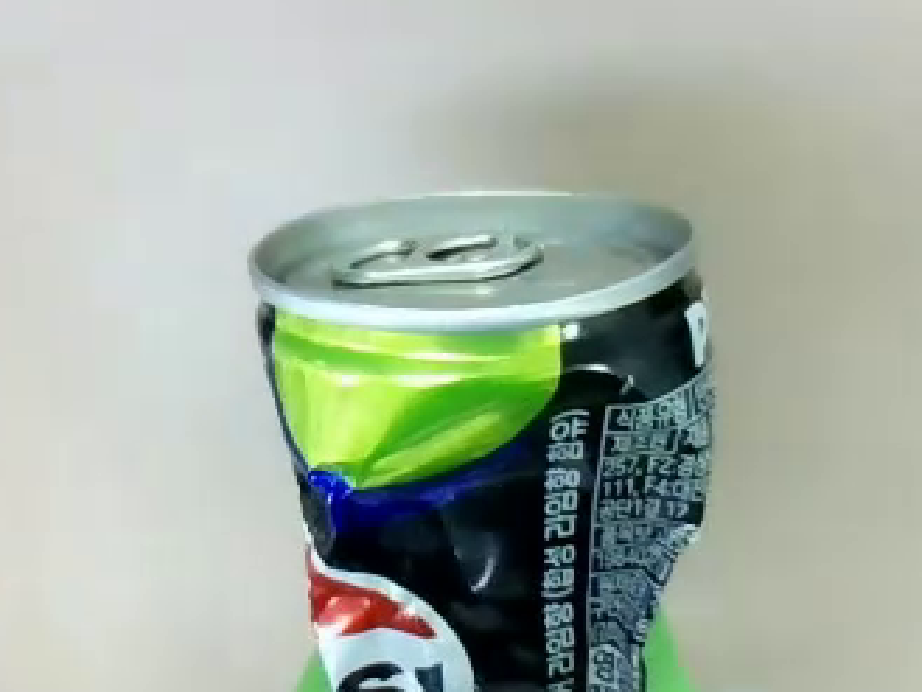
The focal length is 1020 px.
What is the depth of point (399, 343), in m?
0.100
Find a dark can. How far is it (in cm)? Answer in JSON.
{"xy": [489, 357], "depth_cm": 10.0}
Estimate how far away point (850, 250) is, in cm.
21.9
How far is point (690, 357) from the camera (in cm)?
10.8
